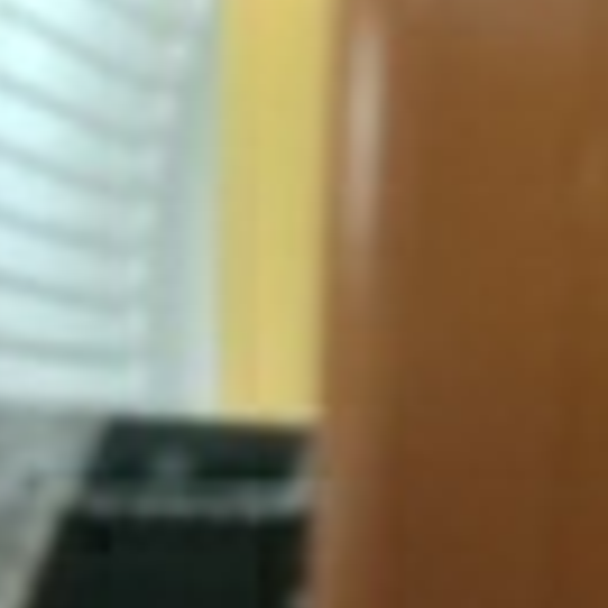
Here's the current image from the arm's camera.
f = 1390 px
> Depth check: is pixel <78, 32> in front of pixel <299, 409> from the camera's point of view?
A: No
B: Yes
A: No
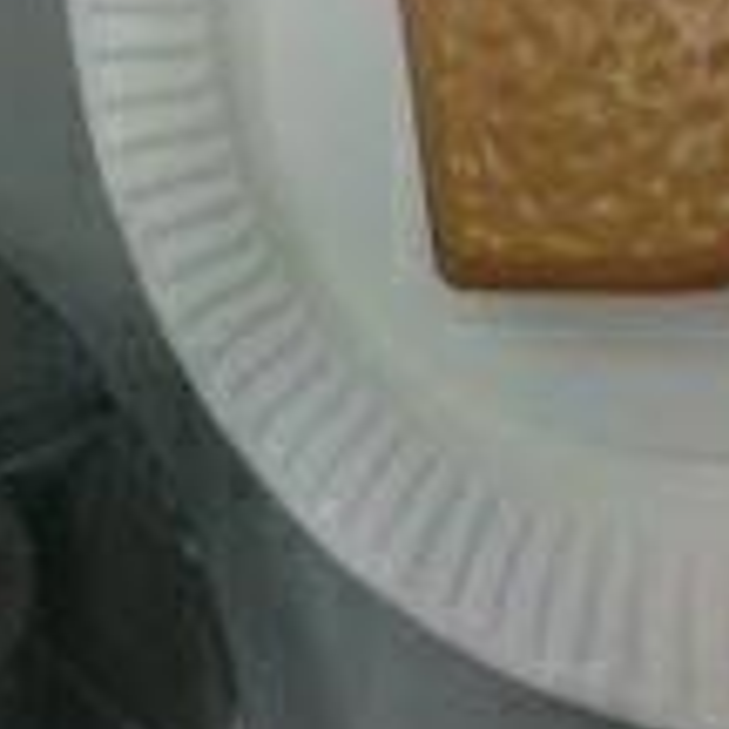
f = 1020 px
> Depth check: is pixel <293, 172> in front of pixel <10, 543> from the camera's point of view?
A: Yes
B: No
A: Yes
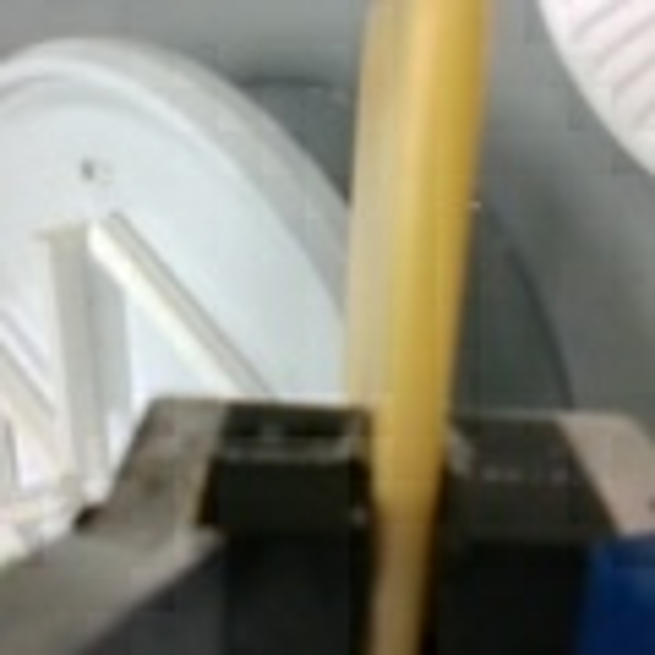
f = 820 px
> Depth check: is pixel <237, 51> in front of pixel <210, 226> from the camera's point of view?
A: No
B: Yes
A: No
